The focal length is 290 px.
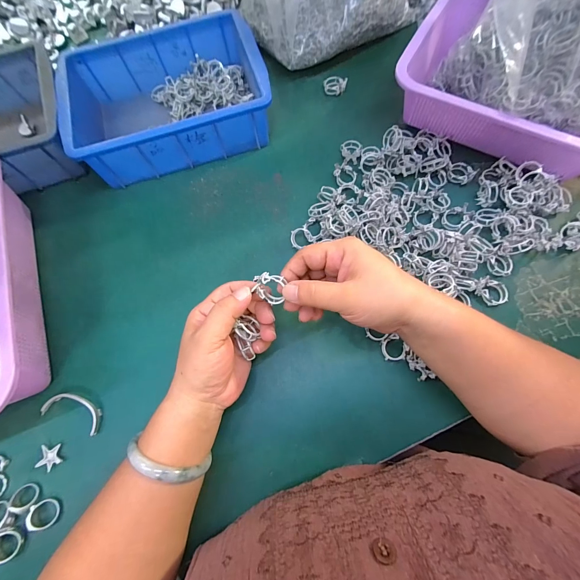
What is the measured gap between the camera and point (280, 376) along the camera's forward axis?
30.2 cm

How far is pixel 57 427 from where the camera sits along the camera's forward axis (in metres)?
0.296

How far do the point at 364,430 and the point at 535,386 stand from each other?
5.68 inches

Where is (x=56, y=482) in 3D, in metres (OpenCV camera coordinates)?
(-0.225, 0.185, 0.279)

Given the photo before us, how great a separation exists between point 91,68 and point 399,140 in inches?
16.31

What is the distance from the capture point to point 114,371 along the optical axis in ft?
1.026

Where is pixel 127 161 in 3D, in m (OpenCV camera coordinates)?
(-0.197, -0.156, 0.351)

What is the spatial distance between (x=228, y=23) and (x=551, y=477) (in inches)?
23.56

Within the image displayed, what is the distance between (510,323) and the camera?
0.306 meters

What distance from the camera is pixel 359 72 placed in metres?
0.418

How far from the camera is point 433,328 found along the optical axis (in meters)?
0.215

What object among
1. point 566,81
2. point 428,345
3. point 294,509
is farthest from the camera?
point 566,81

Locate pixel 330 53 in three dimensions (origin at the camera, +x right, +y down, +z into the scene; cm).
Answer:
(5.7, -32.9, 40.2)

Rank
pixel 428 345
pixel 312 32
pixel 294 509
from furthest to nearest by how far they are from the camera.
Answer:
pixel 312 32, pixel 428 345, pixel 294 509

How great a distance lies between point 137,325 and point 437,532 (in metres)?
0.320

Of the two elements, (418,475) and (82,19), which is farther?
(82,19)

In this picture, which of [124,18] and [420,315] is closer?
[420,315]

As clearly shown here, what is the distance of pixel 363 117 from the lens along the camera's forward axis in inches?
15.59

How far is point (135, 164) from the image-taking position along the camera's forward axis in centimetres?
36.0

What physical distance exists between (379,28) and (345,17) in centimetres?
6.6

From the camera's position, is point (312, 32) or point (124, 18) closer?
point (312, 32)

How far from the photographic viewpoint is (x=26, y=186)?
0.376 meters

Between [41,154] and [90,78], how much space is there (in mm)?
138
